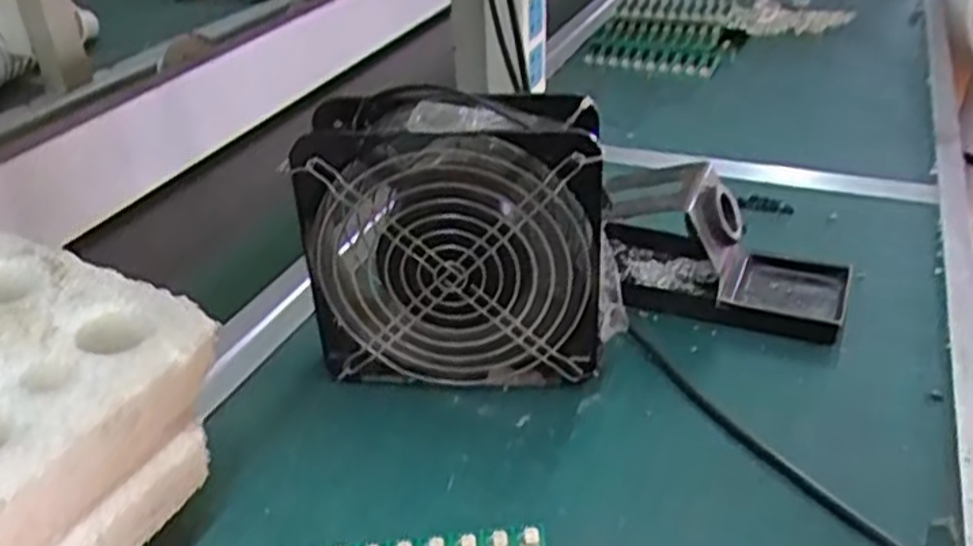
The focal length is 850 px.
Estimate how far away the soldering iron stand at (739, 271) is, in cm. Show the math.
Edge pixels: (605, 227), (850, 274)
Real span ~ 15.3 cm
Apparent span = sqrt((850 - 605)**2 + (274 - 227)**2) = 249 px
Depth = focal length * real span / apparent span = 850 * 15.3 / 249 = 52.2 cm
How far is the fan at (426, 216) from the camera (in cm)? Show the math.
Edge pixels: (301, 234), (602, 234)
Real span ~ 16.0 cm
Apparent span = 602 - 301 = 301 px
Depth = focal length * real span / apparent span = 850 * 16.0 / 301 = 45.2 cm
